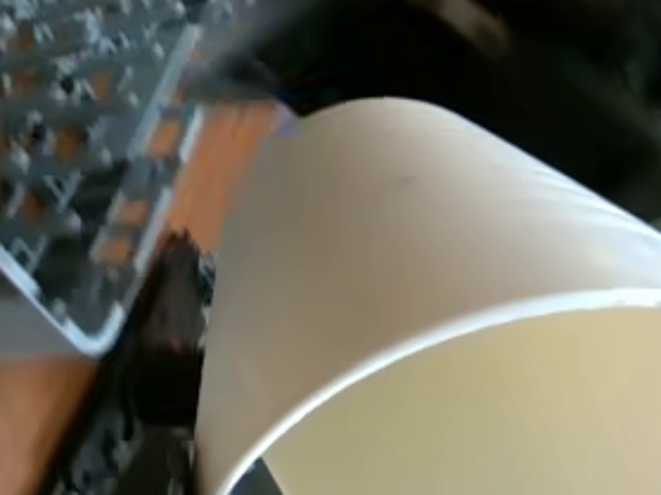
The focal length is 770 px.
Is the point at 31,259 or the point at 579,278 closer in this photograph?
the point at 579,278

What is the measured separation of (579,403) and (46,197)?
44.5 centimetres

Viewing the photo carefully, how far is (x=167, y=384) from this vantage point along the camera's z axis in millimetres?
549

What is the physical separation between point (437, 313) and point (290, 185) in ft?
0.157

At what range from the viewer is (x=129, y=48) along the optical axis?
1.886 ft

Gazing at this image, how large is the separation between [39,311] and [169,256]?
10.63 inches

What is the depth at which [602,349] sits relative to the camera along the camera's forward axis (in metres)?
0.127

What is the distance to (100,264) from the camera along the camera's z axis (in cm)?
47.3

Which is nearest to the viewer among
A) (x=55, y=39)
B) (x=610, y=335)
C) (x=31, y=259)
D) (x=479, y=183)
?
(x=479, y=183)

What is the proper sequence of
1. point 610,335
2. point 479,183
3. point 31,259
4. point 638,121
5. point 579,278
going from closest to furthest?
point 579,278 < point 479,183 < point 610,335 < point 638,121 < point 31,259

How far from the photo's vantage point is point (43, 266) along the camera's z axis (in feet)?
1.591

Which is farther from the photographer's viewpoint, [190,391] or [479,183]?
[190,391]

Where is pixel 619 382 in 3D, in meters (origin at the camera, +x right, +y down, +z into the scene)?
(0.042, 0.020, 0.125)

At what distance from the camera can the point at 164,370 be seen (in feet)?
1.833

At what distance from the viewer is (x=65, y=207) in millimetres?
506

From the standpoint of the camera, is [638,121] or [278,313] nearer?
[278,313]

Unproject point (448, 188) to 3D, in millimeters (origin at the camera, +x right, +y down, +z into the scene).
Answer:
(14, -7, 96)

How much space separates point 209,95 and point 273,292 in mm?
119

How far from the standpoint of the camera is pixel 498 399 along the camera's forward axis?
0.440 ft

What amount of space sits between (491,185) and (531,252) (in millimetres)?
18

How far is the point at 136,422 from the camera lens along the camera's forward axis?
0.557 metres

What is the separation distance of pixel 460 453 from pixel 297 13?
123 mm

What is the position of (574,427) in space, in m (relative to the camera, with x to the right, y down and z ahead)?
(0.037, 0.028, 0.130)
